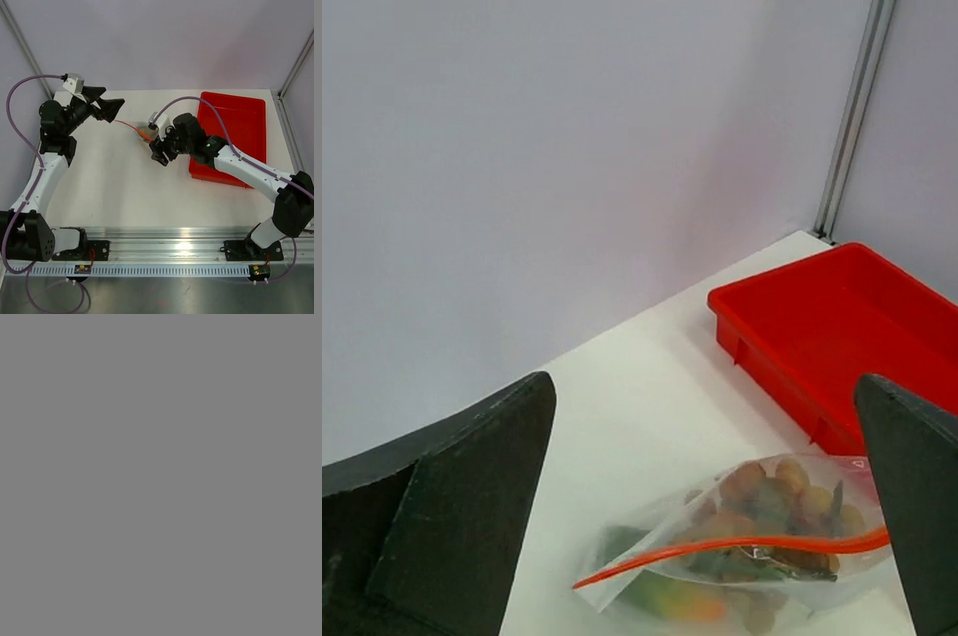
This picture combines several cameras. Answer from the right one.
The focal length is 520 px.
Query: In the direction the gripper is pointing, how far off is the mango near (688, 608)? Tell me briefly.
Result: Around 1.6 cm to go.
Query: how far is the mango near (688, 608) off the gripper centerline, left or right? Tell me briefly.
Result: 2.1 cm to the left, roughly.
